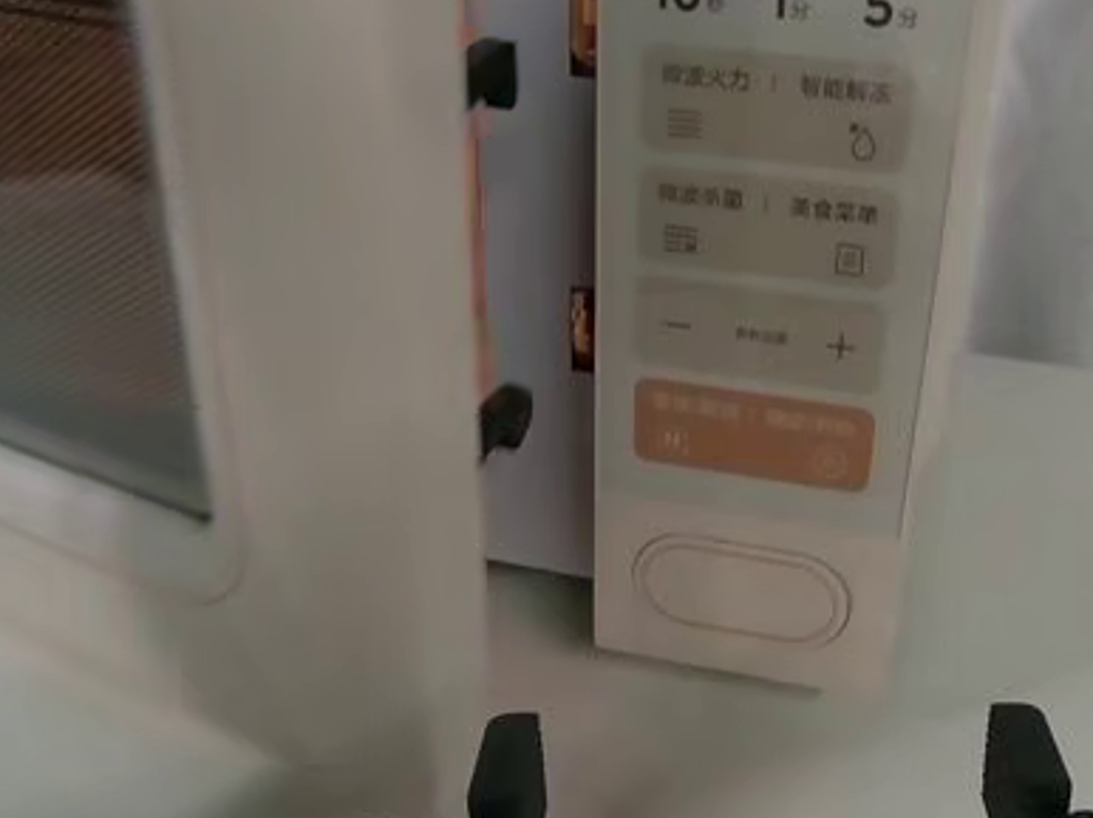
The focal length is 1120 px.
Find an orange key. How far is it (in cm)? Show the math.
Position in the image: (757, 440)
Edge pixels: (634, 416), (872, 452)
Span in the image = sqrt((872 - 634)^2 + (452 - 416)^2) = 241 px
Actual span: about 5.9 cm
Depth = focal length * actual span / span in the image = 1120 * 5.9 / 241 = 27.4 cm
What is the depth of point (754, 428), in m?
0.27
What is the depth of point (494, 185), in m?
0.27
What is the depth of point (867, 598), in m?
0.28
